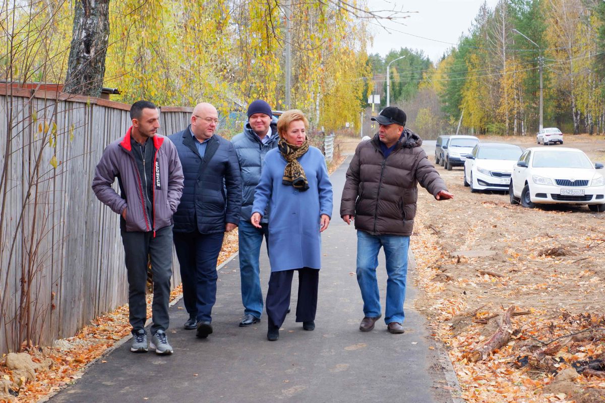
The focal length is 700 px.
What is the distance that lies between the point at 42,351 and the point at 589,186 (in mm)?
13769

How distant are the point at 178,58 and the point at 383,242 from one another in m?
6.25

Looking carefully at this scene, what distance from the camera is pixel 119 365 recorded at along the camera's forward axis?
532cm

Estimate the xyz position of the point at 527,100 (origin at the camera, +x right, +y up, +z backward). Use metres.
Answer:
(24.33, 10.95, -75.38)

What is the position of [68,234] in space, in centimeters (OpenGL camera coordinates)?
(-193, -28, -575)

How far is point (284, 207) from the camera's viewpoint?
6.13 metres

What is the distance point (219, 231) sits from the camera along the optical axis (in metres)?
6.27

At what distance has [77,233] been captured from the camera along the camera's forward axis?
597 cm

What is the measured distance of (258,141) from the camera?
6.79 metres

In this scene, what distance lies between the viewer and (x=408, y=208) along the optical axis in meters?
6.29

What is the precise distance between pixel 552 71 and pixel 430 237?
62.4 meters

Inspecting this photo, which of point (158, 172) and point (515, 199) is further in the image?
point (515, 199)

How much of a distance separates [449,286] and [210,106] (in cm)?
373

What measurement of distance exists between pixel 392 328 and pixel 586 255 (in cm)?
480

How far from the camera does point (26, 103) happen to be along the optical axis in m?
4.86

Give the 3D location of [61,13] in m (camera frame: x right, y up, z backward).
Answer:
(-3.05, 2.38, -8.80)

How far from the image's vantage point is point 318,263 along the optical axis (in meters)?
6.09

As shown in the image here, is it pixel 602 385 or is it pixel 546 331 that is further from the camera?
pixel 546 331

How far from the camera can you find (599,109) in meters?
63.2

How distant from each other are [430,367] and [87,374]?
2.56 meters

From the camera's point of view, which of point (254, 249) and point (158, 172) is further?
point (254, 249)

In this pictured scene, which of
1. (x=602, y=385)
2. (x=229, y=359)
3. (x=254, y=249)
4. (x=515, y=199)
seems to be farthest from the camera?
(x=515, y=199)

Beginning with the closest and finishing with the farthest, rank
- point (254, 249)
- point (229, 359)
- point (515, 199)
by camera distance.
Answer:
point (229, 359) < point (254, 249) < point (515, 199)
